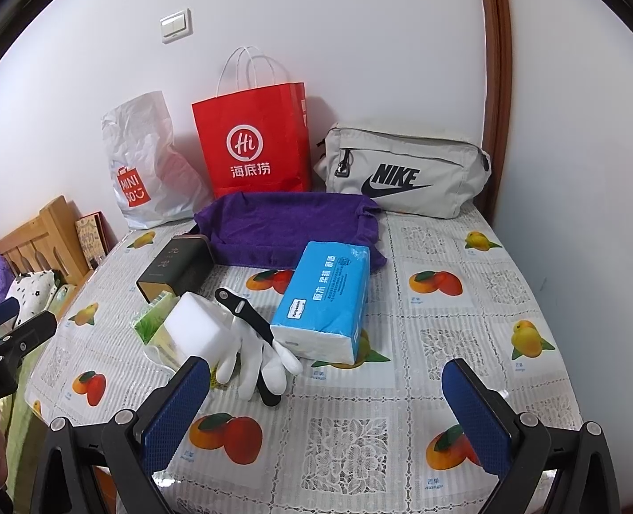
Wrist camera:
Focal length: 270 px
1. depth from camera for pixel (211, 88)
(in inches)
About 22.7in.
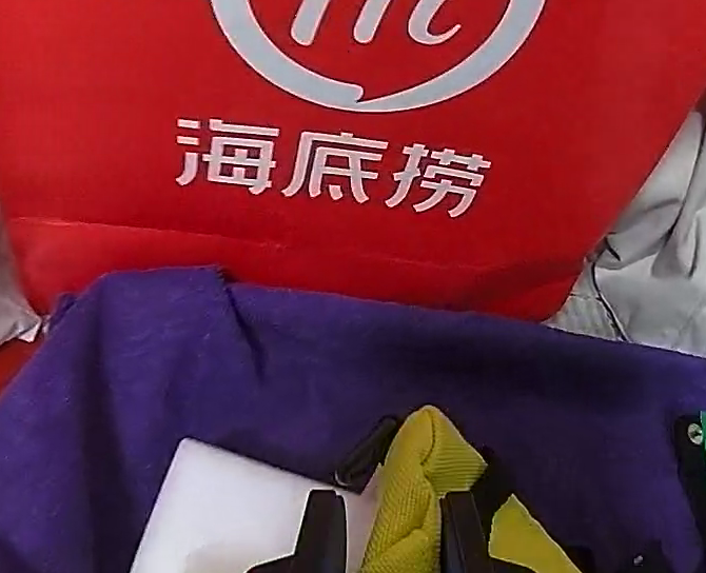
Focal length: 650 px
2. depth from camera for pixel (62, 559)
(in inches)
About 6.2in.
